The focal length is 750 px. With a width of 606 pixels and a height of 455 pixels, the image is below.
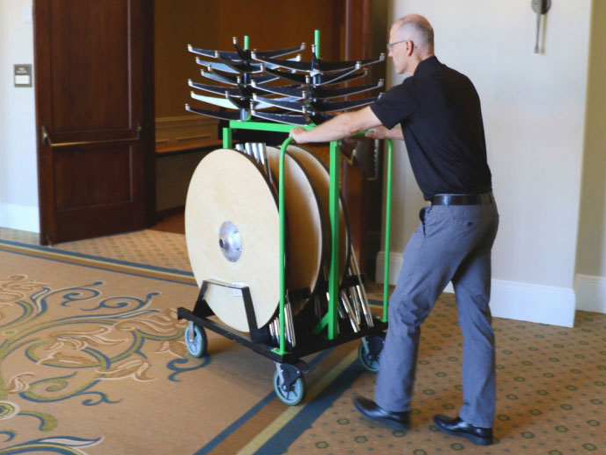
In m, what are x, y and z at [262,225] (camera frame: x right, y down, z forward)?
(-0.18, -0.01, 3.37)

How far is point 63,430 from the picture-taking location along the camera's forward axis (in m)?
3.08

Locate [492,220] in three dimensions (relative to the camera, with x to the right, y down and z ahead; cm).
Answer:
(76, -3, 299)

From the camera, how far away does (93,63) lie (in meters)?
6.43

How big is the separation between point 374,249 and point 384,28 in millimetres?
1547

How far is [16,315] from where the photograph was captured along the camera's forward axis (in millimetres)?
4526

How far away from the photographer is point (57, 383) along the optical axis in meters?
3.55

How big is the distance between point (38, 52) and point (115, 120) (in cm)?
91

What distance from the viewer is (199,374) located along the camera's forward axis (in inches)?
145

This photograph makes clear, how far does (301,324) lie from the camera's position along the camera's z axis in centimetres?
362

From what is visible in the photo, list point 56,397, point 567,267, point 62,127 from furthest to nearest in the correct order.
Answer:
1. point 62,127
2. point 567,267
3. point 56,397

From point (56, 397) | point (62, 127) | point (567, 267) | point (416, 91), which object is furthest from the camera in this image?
point (62, 127)

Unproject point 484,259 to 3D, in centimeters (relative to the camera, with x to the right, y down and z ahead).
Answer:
(74, 13, 305)

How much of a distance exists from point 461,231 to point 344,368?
1.19 m

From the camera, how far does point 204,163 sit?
365 centimetres

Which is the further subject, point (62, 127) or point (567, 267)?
point (62, 127)

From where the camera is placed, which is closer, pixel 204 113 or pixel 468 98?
pixel 468 98

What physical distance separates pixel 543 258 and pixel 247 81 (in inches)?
85.9

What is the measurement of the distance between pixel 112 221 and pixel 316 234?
381 centimetres

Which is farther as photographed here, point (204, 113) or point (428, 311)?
point (204, 113)

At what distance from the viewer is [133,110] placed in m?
6.79

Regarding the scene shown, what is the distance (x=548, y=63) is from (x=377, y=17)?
4.08 feet

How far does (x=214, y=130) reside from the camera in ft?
31.3
